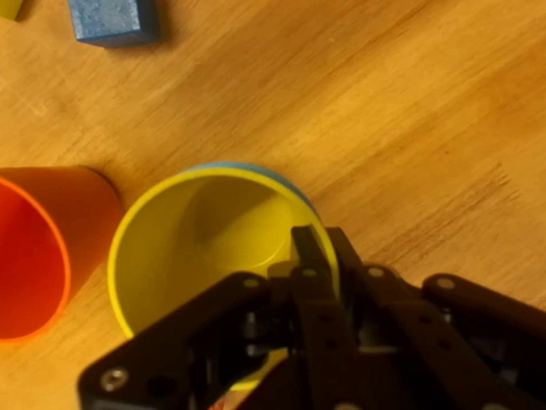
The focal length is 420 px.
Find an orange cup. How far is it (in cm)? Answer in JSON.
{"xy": [9, 229], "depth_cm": 23.9}
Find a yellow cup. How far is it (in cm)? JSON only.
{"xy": [205, 228], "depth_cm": 21.8}
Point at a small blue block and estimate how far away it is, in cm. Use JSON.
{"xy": [116, 23], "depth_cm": 19.8}
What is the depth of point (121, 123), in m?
0.241
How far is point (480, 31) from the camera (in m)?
0.205
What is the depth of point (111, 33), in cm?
19.9
